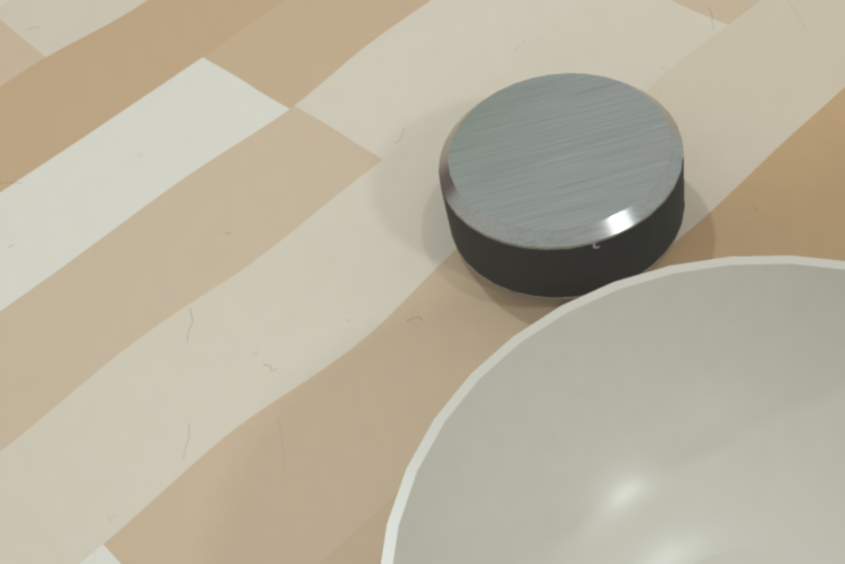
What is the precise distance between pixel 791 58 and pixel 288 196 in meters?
0.205

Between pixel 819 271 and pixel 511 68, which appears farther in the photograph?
pixel 511 68

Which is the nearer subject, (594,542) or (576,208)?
(594,542)

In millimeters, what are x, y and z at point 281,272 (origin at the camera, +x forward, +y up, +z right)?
(468, 3, -53)

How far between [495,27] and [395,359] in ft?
0.579

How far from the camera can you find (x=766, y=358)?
14.31 inches

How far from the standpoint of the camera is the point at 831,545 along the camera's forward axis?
357mm

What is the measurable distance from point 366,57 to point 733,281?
23.9 cm

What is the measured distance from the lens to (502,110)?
17.83 inches

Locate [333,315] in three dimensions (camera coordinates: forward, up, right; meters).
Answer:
(0.450, -0.012, -0.032)

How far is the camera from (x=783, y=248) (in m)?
0.435

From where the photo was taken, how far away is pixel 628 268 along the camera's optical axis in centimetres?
42.7

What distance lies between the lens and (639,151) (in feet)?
1.404

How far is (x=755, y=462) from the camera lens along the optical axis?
0.369 m

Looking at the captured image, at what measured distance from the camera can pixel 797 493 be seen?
0.365 metres

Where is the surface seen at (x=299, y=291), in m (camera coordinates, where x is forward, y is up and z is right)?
(0.461, -0.003, -0.045)

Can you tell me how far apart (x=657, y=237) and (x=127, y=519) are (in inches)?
7.84

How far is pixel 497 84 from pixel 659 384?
0.619 ft

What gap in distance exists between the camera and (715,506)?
1.210 feet

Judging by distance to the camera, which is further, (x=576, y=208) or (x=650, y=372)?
(x=576, y=208)

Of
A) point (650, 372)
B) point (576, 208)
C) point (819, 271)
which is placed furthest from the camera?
point (576, 208)

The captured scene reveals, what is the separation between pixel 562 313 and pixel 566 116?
119 millimetres

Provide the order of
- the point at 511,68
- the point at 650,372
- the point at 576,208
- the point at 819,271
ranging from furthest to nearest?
the point at 511,68 > the point at 576,208 > the point at 650,372 > the point at 819,271
